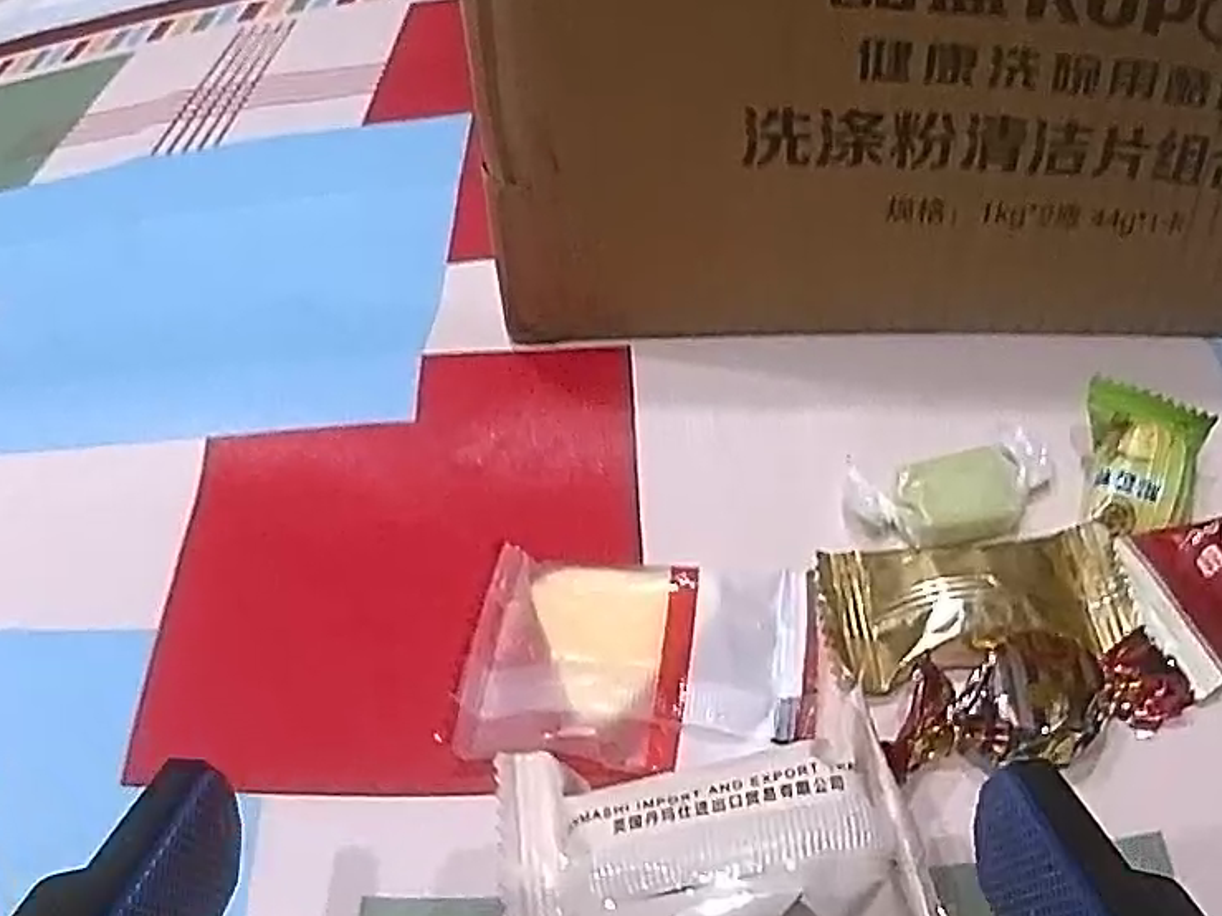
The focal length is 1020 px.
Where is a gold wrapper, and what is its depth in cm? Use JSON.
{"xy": [966, 601], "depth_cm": 16.8}
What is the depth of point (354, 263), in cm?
26.0
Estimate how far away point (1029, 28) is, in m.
0.163
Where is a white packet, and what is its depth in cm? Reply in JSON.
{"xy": [726, 890], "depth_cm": 12.0}
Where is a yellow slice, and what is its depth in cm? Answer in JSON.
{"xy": [602, 650], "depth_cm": 16.7}
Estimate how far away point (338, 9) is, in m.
0.406
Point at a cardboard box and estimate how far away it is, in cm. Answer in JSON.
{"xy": [966, 30], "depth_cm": 16.5}
